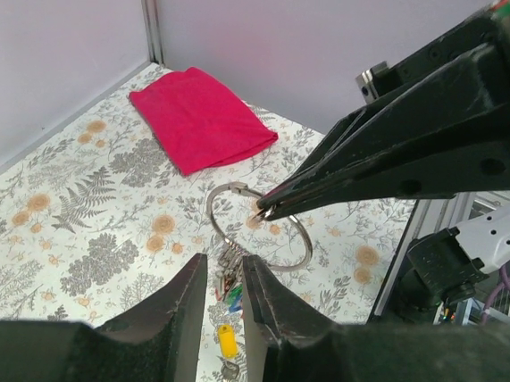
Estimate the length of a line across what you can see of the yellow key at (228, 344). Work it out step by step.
True size ≈ 4.6 cm
Edges: (224, 325), (231, 358)
Apparent size = sqrt((231 - 224)^2 + (358 - 325)^2) = 34 px
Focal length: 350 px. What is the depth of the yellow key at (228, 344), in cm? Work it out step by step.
Depth = focal length * true size / apparent size = 350 * 4.6 / 34 = 47.4 cm
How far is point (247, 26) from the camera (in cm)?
72.9
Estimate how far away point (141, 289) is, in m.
0.544
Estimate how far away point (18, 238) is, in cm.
58.7
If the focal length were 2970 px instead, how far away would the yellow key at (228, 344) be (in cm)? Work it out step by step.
Depth = focal length * true size / apparent size = 2970 * 4.6 / 34 = 401.8 cm
